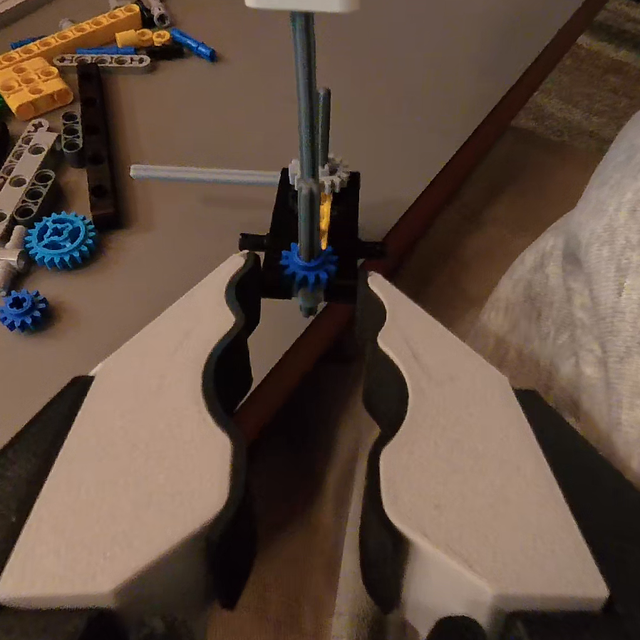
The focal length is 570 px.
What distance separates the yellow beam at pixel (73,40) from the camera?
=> Looks like 24.2 centimetres.
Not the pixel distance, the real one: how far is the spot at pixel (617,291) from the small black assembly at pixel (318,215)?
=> That's roughly 6.5 centimetres.
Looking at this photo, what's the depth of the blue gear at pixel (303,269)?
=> The depth is 13.6 centimetres.
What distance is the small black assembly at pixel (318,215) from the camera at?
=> Maybe 13.4 centimetres.
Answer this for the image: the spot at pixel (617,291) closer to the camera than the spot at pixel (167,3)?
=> yes
